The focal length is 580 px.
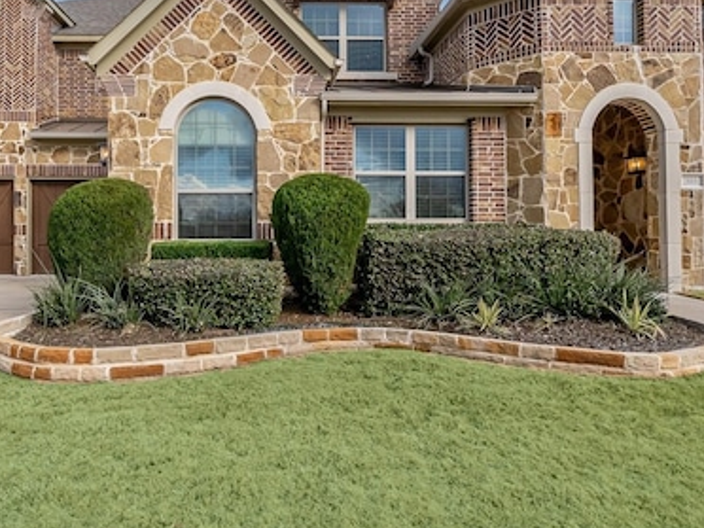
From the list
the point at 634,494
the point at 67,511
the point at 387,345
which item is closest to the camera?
the point at 67,511

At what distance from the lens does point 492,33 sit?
11.7 m

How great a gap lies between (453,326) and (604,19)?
8125mm

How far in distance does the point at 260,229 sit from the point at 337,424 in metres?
4.94

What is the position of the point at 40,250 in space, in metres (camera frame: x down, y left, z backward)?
(-0.31, 7.57, -13.15)

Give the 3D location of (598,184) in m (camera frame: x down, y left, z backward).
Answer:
(-1.85, -5.50, -13.76)

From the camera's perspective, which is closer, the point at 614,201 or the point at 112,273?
the point at 112,273

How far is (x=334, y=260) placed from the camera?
22.5ft

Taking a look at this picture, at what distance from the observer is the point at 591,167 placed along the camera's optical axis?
11.4 m

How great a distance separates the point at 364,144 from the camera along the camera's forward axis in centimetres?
1044

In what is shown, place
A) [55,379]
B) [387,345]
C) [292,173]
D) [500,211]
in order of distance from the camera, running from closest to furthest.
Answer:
[55,379]
[387,345]
[292,173]
[500,211]

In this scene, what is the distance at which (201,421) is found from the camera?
429cm

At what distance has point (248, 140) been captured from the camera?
28.9 feet

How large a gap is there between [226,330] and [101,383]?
1.42 meters

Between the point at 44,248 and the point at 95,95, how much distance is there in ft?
14.7

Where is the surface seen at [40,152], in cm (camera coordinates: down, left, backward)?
(-269, 752, -1292)

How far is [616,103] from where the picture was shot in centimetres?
1184

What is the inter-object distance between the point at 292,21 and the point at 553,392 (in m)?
6.41

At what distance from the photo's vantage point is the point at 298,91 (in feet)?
28.7

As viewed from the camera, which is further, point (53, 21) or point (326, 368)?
point (53, 21)

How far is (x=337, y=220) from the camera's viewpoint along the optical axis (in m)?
6.75

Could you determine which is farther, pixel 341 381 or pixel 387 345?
pixel 387 345

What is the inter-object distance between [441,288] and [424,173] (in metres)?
4.28
